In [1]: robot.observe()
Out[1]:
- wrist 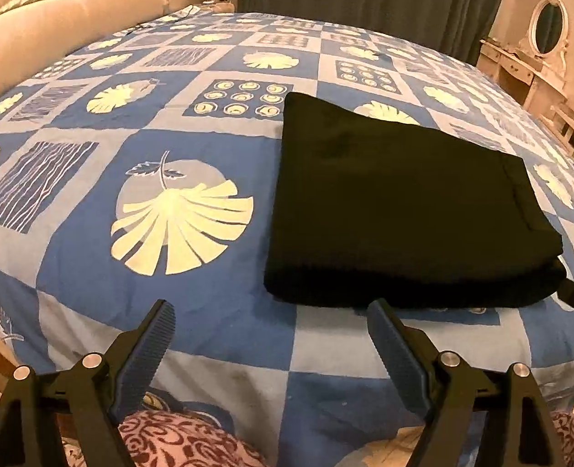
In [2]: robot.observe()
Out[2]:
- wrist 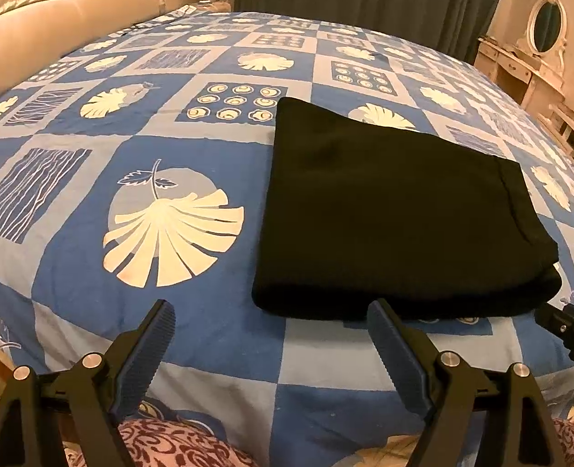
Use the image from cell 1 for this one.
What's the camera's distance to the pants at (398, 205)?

7.7 inches

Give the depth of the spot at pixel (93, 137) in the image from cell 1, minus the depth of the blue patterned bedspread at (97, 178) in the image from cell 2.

1.5 inches

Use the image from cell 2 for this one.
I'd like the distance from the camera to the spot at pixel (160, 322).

3.7 inches

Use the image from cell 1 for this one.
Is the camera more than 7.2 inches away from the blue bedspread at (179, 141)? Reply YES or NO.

YES

